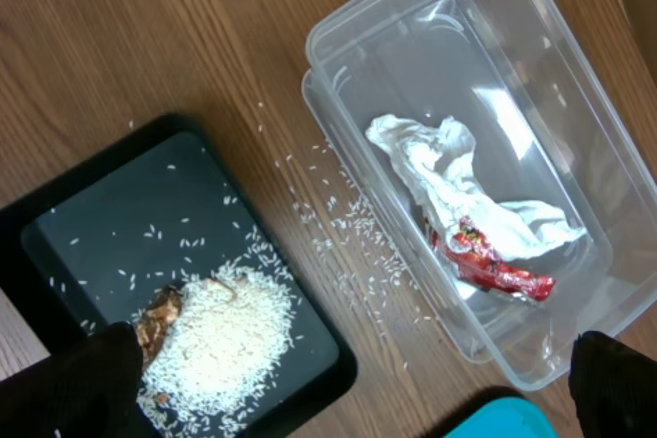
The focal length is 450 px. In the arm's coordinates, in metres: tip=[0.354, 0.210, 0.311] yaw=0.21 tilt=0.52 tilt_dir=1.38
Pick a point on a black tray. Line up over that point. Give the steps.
Black tray: pixel (157, 181)
Spot straight below the gripper: (281, 232)
Offset right in the image ≈ -0.104 m
Offset up in the image ≈ 0.044 m
Image right, in the arm's axes = (cos(yaw), sin(yaw)) = (cos(0.21), sin(0.21)) = (0.978, 0.208)
Image up, in the arm's axes = (-sin(yaw), cos(yaw)) = (-0.208, 0.978)
Move = offset right * image right + offset up * image up = -0.104 * (0.978, 0.208) + 0.044 * (-0.208, 0.978) = (-0.111, 0.021) m
Goal = tip + move = (0.354, 0.210) + (-0.111, 0.021) = (0.243, 0.231) m
Distance to move = sqrt((-0.111)^2 + 0.021^2) = 0.113 m
Lined up to begin with (within 0.02 m)? 0.113 >= 0.02, so no
